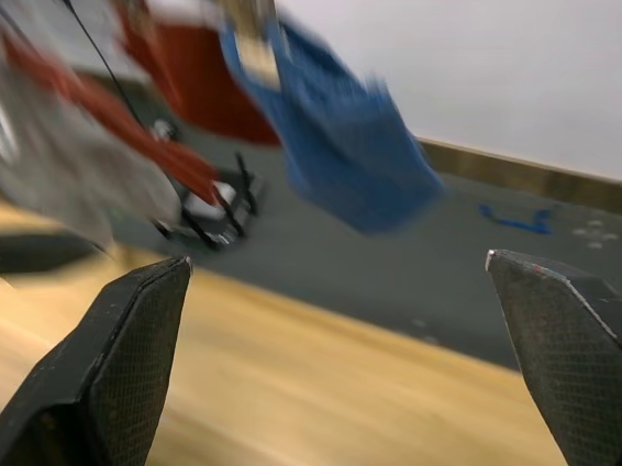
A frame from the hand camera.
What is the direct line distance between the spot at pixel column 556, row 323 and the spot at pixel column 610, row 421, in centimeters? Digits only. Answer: 1.8
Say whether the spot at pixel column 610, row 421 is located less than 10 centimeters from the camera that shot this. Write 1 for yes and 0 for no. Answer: 1
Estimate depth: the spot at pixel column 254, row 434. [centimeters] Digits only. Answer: 29.8
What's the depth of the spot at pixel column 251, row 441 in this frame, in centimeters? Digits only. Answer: 29.6
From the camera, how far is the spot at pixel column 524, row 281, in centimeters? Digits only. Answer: 9.0
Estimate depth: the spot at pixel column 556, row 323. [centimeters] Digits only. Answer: 7.8
